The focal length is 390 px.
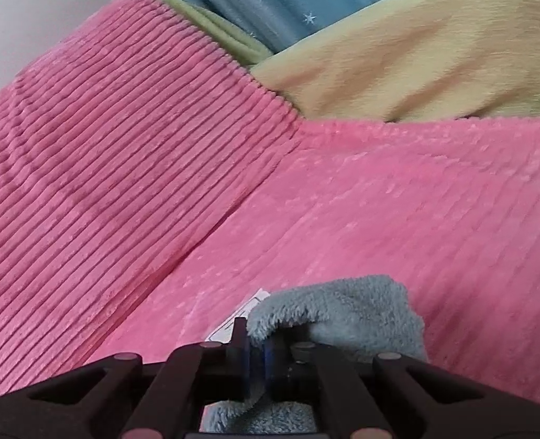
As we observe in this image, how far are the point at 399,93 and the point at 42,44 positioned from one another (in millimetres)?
752

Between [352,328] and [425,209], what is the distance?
0.819 ft

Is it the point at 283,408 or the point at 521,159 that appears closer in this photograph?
the point at 283,408

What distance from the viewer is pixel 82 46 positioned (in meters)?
0.585

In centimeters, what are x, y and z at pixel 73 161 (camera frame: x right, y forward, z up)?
(-29.6, 54.3, 9.1)

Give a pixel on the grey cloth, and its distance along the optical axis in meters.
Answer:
(345, 309), 0.116 meters

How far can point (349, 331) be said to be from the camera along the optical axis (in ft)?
0.369

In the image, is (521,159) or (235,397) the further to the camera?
(521,159)

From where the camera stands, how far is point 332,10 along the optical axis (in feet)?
2.193

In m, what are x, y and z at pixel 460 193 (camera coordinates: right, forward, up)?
(0.166, 0.319, 0.025)

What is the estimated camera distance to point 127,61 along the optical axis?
1.945 ft

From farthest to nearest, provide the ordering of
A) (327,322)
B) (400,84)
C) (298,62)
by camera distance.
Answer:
(298,62) → (400,84) → (327,322)

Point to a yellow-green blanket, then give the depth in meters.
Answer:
(449, 48), 0.360 meters

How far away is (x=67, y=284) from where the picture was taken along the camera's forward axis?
1.698 feet

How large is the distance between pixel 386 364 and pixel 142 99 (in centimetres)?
59.8

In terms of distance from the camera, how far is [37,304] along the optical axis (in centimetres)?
49.8

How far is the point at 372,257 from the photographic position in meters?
0.328

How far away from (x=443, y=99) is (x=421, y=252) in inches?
9.02

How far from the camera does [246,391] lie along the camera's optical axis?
0.303ft
